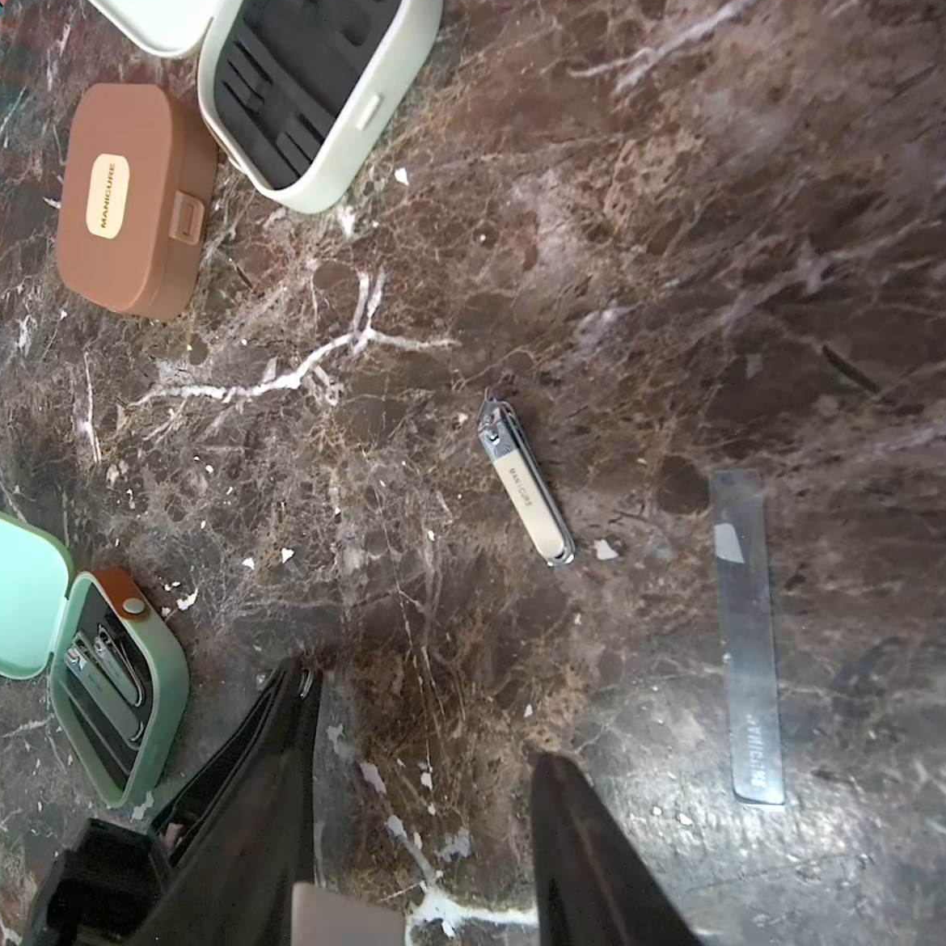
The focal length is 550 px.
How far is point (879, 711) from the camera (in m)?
0.141
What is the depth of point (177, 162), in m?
0.269
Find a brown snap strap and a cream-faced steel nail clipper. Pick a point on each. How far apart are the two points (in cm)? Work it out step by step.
Brown snap strap: pixel (126, 601), depth ≈ 31.6 cm
Cream-faced steel nail clipper: pixel (525, 483), depth ≈ 18.5 cm
Gap in the image plane ≈ 21.5 cm
Depth gap = 31.6 − 18.5 = 13.1 cm
Straight-line distance = √(gap in the image plane² + depth gap²) = √(21.5² + 13.1²) = 25.2 cm
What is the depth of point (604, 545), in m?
0.180
